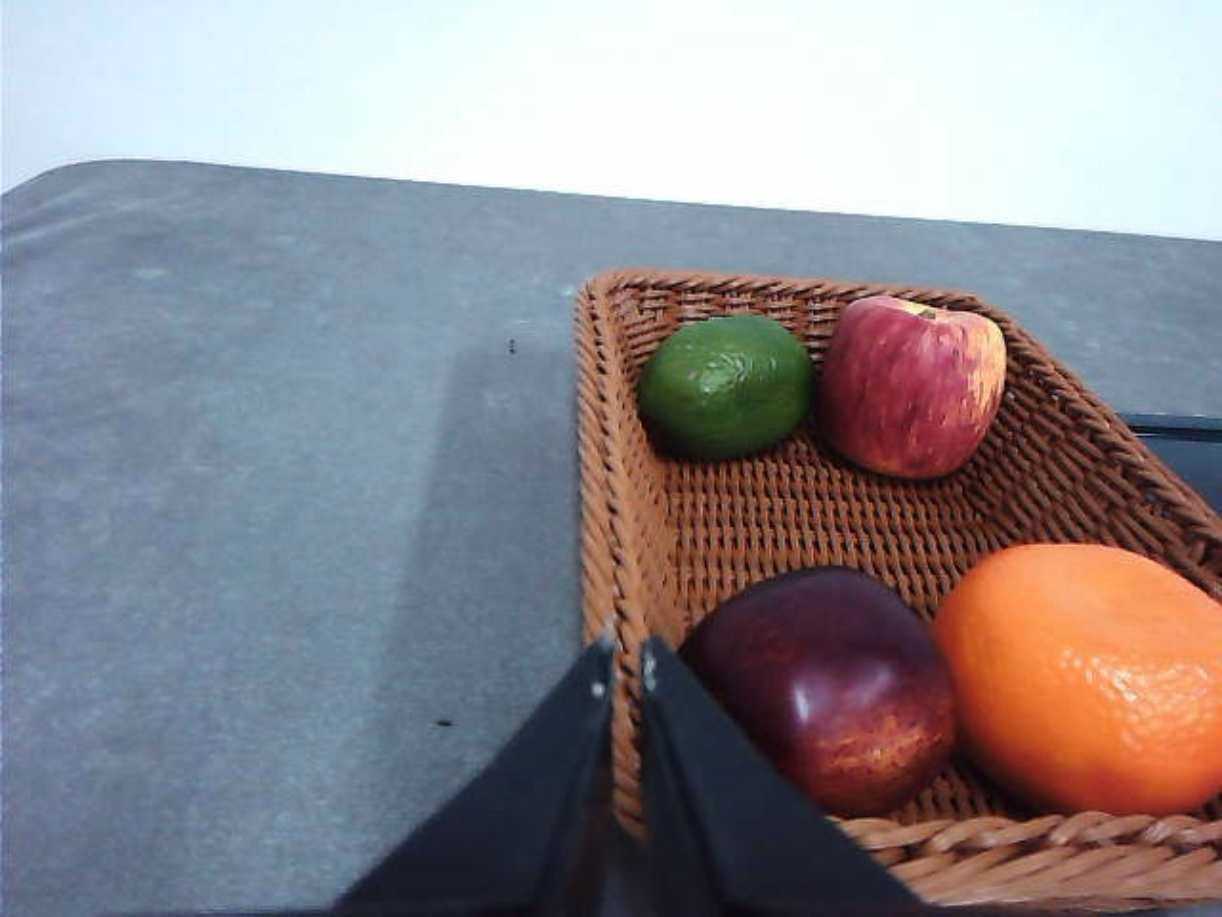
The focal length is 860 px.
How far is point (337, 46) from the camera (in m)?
0.634
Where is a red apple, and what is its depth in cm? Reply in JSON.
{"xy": [915, 384], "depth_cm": 33.0}
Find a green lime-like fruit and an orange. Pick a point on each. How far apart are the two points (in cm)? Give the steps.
Green lime-like fruit: pixel (728, 388), depth: about 33.5 cm
Orange: pixel (1083, 677), depth: about 20.6 cm
Gap in the image plane: about 10.5 cm
Depth gap = 33.5 - 20.6 = 12.9 cm
Distance = sqrt(gap in the image plane^2 + depth gap^2) = sqrt(10.5^2 + 12.9^2) = 16.6 cm
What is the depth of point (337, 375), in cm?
42.5
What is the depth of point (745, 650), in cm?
20.3
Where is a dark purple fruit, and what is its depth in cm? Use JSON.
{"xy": [825, 688], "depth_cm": 19.2}
